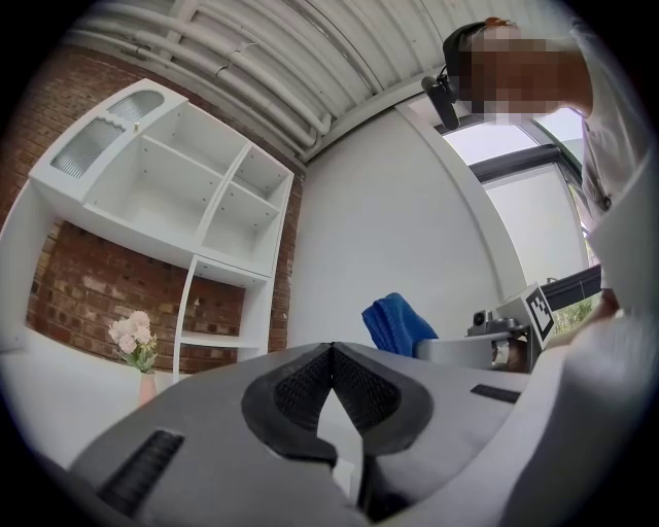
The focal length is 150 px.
Between the spot at column 403, row 267 and the cloth near column 399, row 323, the nearer to the camera turns out to be the cloth near column 399, row 323.
The depth at the spot at column 275, row 160 is 76 centimeters.
The actual distance between the cloth near column 399, row 323 and the spot at column 279, row 342 is close to 92 centimeters.
Looking at the spot at column 279, row 342 and the spot at column 389, row 290, the one further back is the spot at column 279, row 342.
The spot at column 389, row 290 lies at a distance from the spot at column 403, row 267 of about 12 centimeters.
Of the spot at column 215, row 152 and the spot at column 184, row 240, the lower depth value goes to the spot at column 184, row 240.
In camera coordinates, the spot at column 304, row 217 has a depth of 122 centimeters.
